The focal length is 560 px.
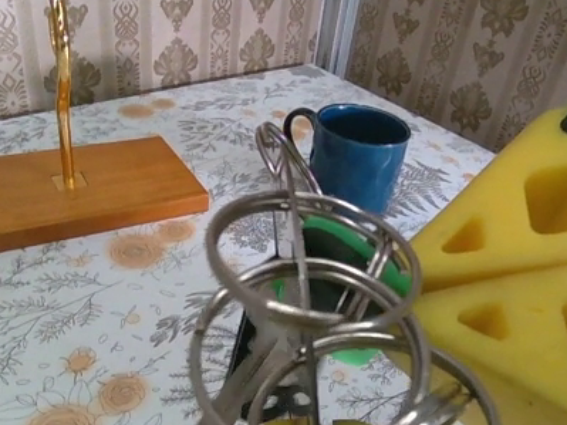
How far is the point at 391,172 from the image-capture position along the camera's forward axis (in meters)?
0.510

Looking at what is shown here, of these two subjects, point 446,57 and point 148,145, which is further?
point 446,57

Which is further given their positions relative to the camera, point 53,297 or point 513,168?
point 53,297

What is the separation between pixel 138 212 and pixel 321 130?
0.175 metres

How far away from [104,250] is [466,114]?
0.558 meters

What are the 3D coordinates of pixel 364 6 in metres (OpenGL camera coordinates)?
(0.126, 0.318, -0.870)

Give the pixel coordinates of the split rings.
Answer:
(310,333)

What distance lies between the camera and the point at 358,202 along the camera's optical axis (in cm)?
51.7

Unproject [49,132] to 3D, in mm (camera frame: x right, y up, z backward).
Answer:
(-246, 83, -600)

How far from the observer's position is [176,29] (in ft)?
2.384

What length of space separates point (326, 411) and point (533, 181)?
11.57 inches

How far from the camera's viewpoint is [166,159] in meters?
0.547

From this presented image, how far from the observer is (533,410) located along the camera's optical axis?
66 millimetres

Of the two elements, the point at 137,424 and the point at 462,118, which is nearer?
the point at 137,424

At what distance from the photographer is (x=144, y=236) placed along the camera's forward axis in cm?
47.2

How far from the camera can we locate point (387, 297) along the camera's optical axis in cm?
7.5

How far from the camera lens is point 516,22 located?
0.701 metres

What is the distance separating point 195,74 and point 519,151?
73.5 cm
